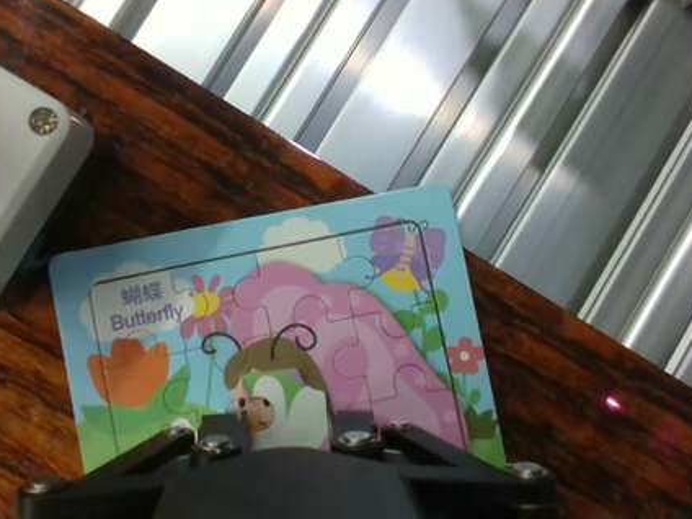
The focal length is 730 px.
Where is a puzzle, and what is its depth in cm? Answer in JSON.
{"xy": [286, 317], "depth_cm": 26.6}
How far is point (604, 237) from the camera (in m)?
0.281
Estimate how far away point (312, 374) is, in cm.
26.5
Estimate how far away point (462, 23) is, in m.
0.283
